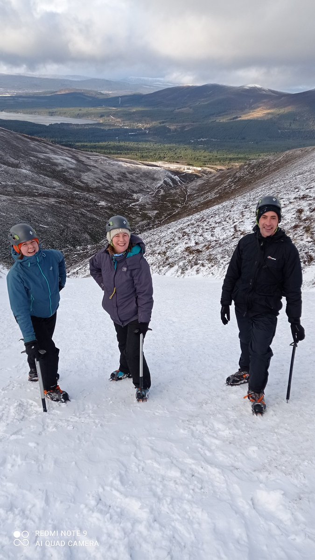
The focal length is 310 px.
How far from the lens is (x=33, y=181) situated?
77812mm

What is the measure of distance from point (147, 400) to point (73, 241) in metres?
47.5

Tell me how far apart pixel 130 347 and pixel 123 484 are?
2518 mm

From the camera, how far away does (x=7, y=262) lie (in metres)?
37.8

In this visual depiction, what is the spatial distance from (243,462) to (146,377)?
261cm

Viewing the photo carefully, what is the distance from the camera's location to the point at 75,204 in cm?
6912

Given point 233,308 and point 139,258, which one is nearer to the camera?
point 139,258

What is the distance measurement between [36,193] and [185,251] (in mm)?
56142

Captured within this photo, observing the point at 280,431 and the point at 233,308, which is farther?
the point at 233,308

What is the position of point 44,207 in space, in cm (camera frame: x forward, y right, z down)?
(6000, -2171, -1386)

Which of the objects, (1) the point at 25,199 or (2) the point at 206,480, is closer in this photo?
(2) the point at 206,480

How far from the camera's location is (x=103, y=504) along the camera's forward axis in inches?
164

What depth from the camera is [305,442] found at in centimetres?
534

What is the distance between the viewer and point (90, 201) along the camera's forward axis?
75.6m

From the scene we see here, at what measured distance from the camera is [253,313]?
19.8 feet

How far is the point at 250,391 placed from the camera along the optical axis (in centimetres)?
629

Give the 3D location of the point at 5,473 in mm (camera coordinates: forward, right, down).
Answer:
(4523, -2205, 2810)

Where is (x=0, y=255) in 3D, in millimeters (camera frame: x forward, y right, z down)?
(39875, -20034, -3190)

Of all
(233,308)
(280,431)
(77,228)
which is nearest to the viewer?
(280,431)

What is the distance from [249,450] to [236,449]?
0.22 metres

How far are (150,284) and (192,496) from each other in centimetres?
347

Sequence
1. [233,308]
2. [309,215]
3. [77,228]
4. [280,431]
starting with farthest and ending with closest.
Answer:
[77,228]
[309,215]
[233,308]
[280,431]

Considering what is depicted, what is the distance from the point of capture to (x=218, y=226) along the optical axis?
98.4 ft
